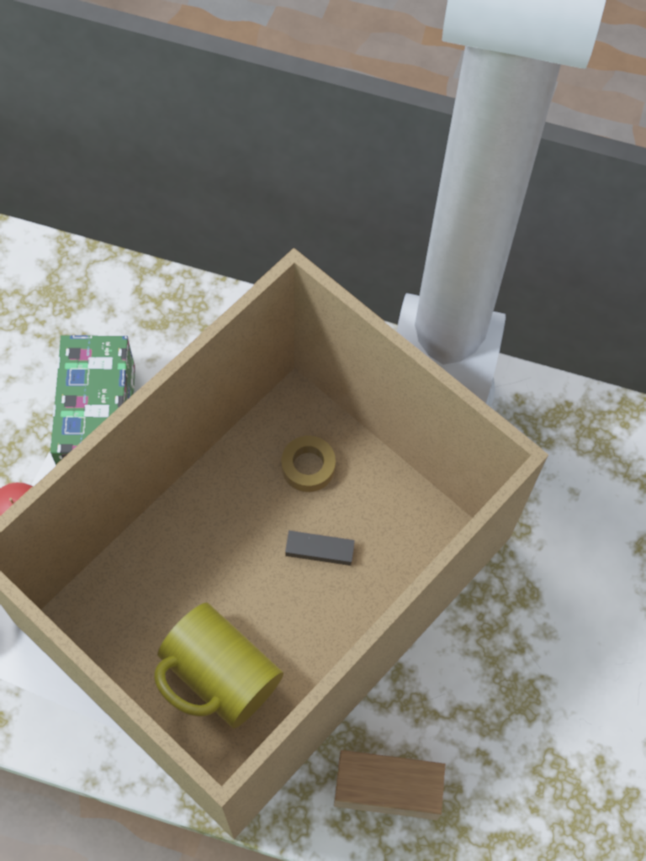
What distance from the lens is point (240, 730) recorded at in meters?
1.242

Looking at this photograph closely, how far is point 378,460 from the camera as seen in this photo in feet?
4.449

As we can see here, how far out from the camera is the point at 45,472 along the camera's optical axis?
4.419 feet

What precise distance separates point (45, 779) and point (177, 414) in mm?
362

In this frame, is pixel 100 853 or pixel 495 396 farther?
pixel 100 853

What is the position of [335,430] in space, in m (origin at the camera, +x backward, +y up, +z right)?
(-1.369, 0.000, 0.013)

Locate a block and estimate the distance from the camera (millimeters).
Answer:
(320, 547), 1302 millimeters

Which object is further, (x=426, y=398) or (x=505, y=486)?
(x=426, y=398)

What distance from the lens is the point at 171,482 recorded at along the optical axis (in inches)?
52.50

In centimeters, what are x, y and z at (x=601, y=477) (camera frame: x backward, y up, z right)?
(-135.7, -4.8, 28.8)

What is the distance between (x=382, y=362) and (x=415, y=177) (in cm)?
25.1

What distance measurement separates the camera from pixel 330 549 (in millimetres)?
1302

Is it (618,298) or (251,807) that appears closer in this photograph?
(251,807)

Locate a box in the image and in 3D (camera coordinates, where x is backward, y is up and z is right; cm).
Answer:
[88,387], at (-130.7, 4.3, -23.3)

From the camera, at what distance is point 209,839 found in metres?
2.067

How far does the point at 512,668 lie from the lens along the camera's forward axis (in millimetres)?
1275

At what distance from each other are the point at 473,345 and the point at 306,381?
0.757ft

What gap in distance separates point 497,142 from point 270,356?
41.4cm

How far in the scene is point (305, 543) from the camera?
51.33 inches
